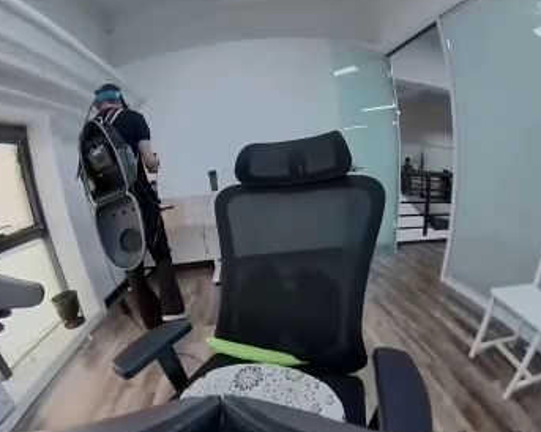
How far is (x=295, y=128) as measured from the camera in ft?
8.224

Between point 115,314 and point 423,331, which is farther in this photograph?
point 115,314

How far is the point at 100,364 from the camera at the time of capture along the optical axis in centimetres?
104.9

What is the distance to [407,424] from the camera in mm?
242

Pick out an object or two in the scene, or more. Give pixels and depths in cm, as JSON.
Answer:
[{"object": "cushion", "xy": [272, 387], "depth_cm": 51.9}]

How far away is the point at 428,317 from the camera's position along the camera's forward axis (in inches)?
57.85

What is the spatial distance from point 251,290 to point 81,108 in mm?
2362

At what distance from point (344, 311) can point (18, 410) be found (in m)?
1.699

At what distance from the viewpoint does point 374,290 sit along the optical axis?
1.887m

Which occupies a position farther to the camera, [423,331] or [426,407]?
[423,331]

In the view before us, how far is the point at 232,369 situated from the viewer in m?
0.578

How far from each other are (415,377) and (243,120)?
2.485m

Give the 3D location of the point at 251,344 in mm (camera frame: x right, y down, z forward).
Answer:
(-50, 407, 683)

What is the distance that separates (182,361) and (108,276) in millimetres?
1373

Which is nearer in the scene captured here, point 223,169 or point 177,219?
point 177,219

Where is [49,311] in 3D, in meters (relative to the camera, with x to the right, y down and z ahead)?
(-1.812, 0.696, 1.324)

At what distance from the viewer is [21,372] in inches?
29.94

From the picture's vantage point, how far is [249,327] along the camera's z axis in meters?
0.677
